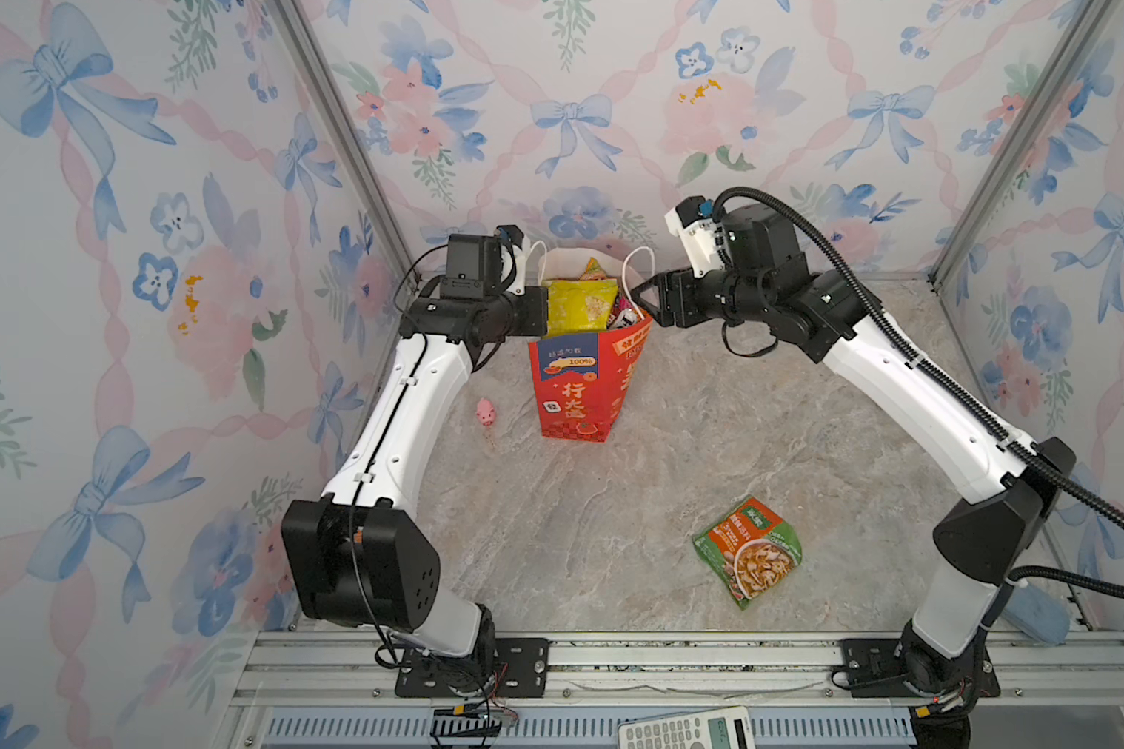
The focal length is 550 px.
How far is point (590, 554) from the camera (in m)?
0.857
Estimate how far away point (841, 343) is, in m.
0.510
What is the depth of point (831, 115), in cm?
98.4
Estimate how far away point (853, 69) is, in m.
0.921
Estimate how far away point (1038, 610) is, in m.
0.776
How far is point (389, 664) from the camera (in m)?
0.746
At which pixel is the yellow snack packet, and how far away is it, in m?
(574, 306), 0.865 m
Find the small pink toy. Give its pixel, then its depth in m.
(486, 411), 0.987 m
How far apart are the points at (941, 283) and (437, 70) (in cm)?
111.7
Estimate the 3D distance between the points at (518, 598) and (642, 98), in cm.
83.3
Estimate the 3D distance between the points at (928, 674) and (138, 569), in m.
0.888
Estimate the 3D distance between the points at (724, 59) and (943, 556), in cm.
78.6
